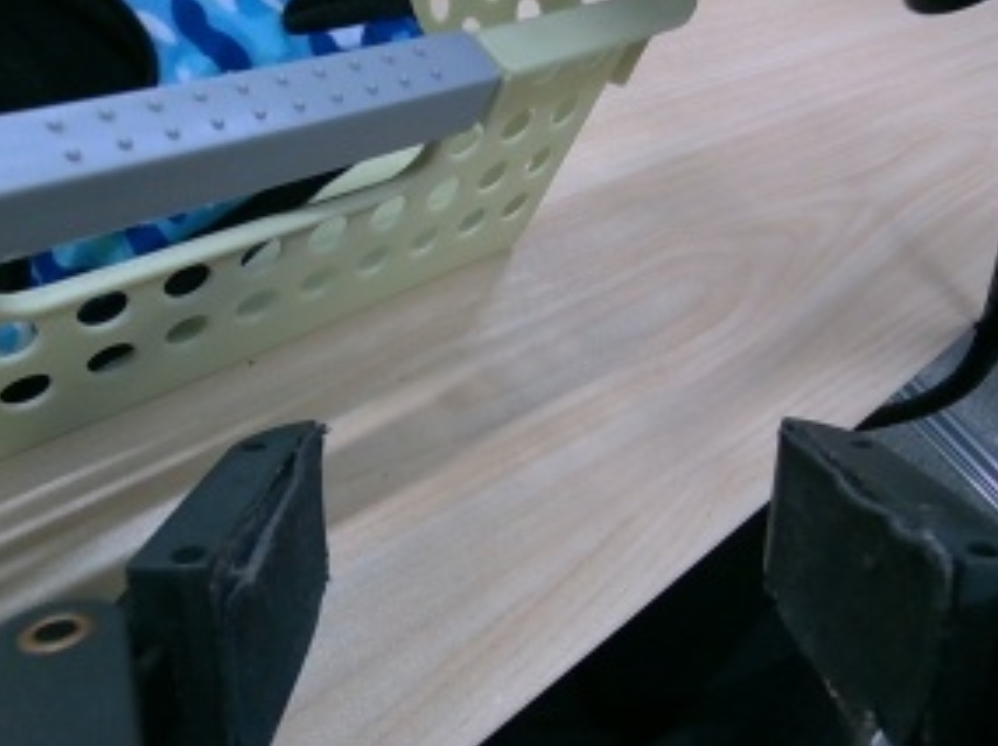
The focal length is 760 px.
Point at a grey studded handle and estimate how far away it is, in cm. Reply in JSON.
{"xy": [85, 166], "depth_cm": 8.5}
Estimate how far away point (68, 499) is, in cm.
14.5
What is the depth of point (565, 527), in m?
0.18
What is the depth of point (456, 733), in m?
0.15
